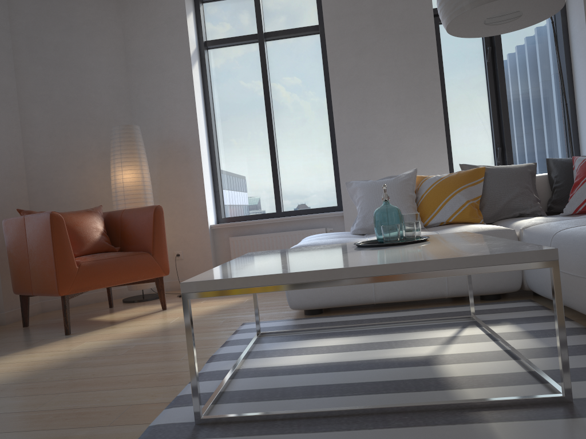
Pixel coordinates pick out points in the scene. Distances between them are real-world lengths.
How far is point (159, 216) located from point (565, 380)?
3.01m

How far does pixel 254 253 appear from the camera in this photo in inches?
97.8

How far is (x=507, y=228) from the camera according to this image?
287 centimetres

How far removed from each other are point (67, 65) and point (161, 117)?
36.5 inches

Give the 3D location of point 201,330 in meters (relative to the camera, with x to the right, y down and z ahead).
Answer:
(-0.53, 0.65, 2.94)

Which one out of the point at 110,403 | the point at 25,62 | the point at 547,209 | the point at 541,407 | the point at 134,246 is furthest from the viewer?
the point at 25,62

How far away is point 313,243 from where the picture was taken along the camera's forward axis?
10.1 feet

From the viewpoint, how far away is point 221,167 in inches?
211

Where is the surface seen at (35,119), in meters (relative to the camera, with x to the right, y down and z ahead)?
(-2.24, -0.87, 4.41)

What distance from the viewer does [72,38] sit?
4649 millimetres

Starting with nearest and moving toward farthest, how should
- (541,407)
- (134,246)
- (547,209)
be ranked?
1. (541,407)
2. (547,209)
3. (134,246)

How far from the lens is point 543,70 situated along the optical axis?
4.99m

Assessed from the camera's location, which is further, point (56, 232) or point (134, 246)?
point (134, 246)

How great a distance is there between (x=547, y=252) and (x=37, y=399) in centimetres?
189

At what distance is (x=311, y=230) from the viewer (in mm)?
4836

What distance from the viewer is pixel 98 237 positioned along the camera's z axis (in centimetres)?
372

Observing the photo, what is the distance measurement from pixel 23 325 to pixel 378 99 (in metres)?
3.49

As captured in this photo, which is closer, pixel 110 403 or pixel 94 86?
pixel 110 403

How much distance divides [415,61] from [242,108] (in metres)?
1.81

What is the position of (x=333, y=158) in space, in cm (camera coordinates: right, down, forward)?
(41, -62, 510)

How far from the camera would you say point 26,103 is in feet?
14.3

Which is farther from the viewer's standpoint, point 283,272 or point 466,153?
point 466,153

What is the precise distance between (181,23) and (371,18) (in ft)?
5.94
